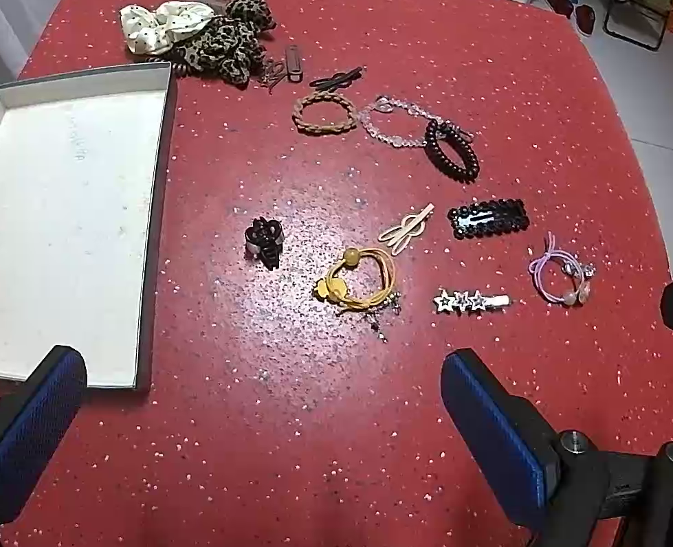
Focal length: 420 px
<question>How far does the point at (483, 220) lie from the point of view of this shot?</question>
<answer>roughly 35.6 centimetres</answer>
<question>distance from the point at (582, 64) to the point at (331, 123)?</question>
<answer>roughly 40.2 centimetres</answer>
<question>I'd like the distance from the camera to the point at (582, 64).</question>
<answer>roughly 47.4 centimetres</answer>
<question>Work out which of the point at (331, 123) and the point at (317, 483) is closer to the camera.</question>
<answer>the point at (317, 483)</answer>
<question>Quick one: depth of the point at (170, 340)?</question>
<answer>roughly 29.5 centimetres</answer>
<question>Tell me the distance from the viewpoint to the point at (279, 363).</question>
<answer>roughly 30.2 centimetres</answer>
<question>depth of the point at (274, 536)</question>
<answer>roughly 26.1 centimetres</answer>
